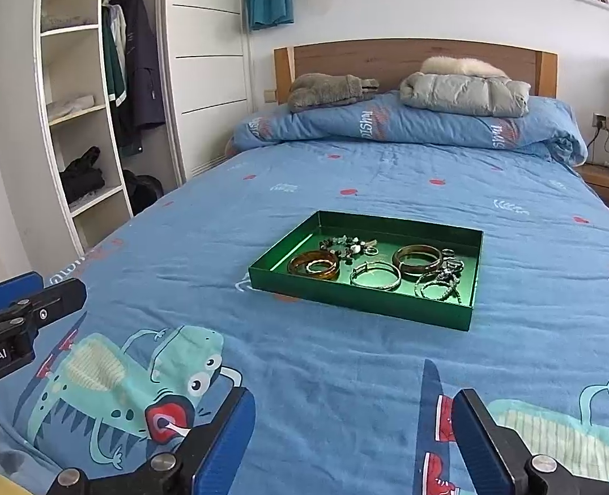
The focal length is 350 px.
Depth of pixel (591, 138) from the viewer? Round it.
Answer: The camera's distance to pixel (591, 138) comes out to 141 cm.
Pixel (352, 244) and pixel (371, 119): distance? Round it.
Answer: The distance separating pixel (352, 244) and pixel (371, 119) is roughly 100 cm.
Checking: how far is pixel (569, 153) from my camera right now? Round it.
Answer: From where the picture was taken, pixel (569, 153) is about 113 cm away.
Find the depth of pixel (352, 244). Round it.
Answer: Pixel (352, 244) lies at roughly 58 cm from the camera.
Checking: how far is pixel (440, 41) from my camera right now? Round it.
Answer: The distance from the camera to pixel (440, 41) is 152 cm.
Tell me how far into the scene pixel (575, 371) sits, measured from the camera. Round it.
Answer: Looking through the camera, pixel (575, 371) is about 27 cm away.
Give the depth of pixel (371, 119) relative to the camera. Round it.
Answer: The distance between the lens and pixel (371, 119) is 140 cm.
Range to pixel (105, 281)? Round it.
Answer: The estimated depth of pixel (105, 281) from the camera is 62 cm.
